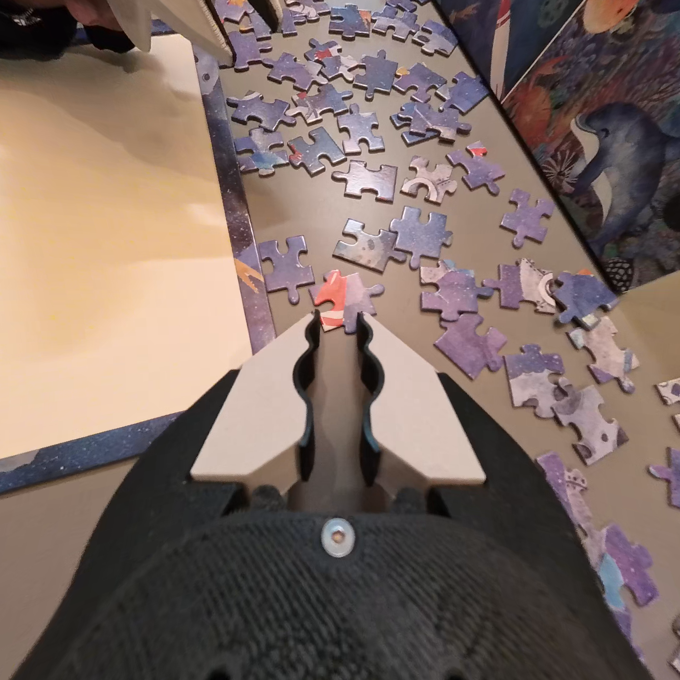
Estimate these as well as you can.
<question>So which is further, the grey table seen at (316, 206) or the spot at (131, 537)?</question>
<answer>The grey table seen at (316, 206).</answer>
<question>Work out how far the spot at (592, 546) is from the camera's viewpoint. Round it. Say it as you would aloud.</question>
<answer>Thirteen centimetres.</answer>
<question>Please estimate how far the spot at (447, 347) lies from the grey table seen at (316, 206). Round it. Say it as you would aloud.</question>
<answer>Eleven centimetres.</answer>
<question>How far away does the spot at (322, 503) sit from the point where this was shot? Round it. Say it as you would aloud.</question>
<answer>Thirteen centimetres.</answer>
